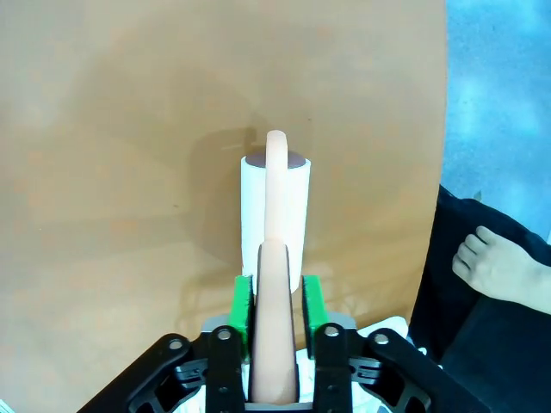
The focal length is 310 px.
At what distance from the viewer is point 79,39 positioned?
150 mm

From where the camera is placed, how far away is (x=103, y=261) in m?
0.220

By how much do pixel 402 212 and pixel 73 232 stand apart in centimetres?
29.3

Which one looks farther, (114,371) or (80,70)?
(114,371)

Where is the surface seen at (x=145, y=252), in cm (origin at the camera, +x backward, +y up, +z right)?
(-22.8, -3.2, -10.1)

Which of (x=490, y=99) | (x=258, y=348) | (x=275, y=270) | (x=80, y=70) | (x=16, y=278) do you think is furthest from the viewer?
(x=490, y=99)

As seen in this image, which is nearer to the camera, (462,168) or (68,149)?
(68,149)

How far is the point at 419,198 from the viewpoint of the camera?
293 mm

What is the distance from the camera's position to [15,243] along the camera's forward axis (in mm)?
187

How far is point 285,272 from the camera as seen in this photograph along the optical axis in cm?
13.4

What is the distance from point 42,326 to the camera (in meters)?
0.223

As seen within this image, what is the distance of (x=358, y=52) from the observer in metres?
0.211

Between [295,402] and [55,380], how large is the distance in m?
0.333

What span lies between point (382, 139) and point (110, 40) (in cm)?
22.1

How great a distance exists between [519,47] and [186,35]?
6.184 ft

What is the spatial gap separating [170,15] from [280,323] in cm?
18.7

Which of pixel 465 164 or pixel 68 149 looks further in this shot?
pixel 465 164

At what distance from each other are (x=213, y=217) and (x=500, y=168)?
72.10 inches

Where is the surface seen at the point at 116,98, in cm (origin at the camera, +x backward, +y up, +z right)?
(-17.6, 7.3, -10.3)

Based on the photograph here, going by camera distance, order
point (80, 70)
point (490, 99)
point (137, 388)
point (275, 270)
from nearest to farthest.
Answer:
point (137, 388), point (275, 270), point (80, 70), point (490, 99)

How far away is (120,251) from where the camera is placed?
22.1cm

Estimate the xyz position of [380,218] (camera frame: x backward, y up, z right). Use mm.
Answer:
(-286, -6, 100)

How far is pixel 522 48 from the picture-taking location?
1.161 meters
